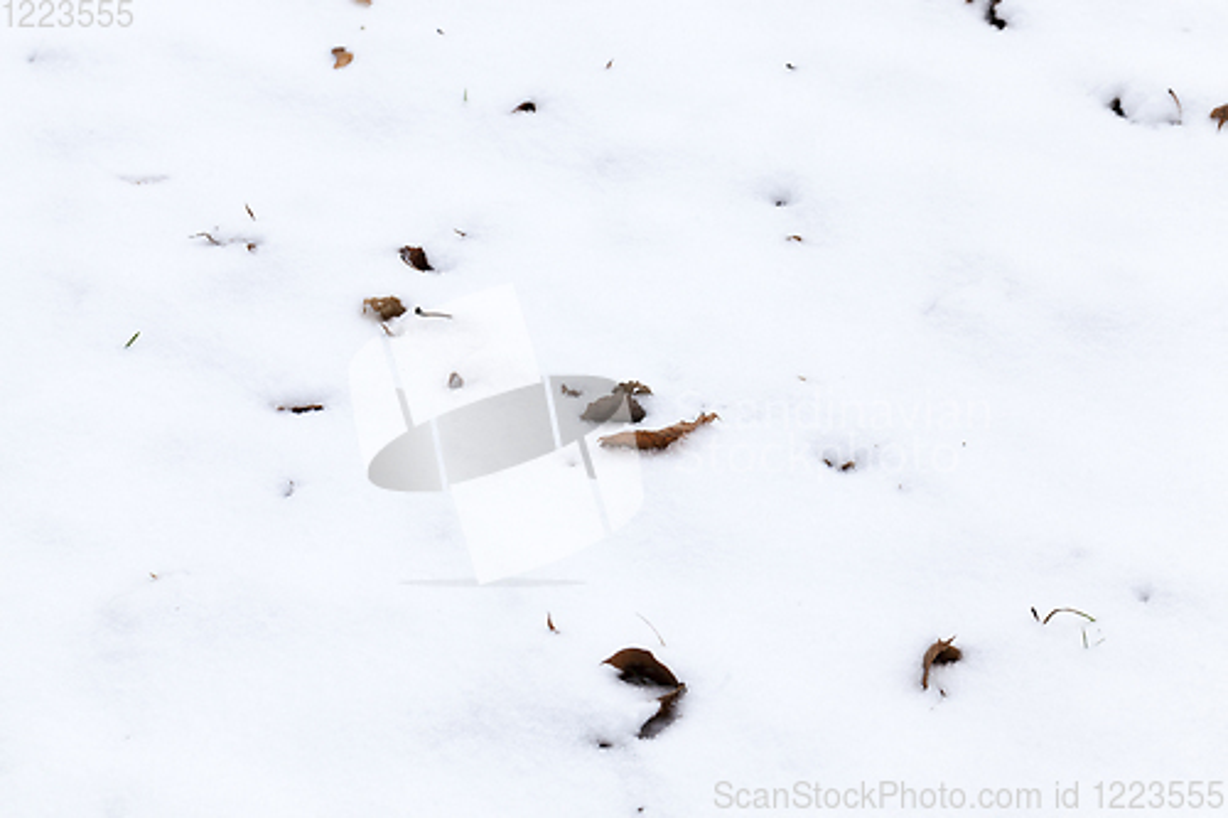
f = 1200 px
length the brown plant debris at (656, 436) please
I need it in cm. 6.5
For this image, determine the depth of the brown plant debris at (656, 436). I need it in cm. 64.3
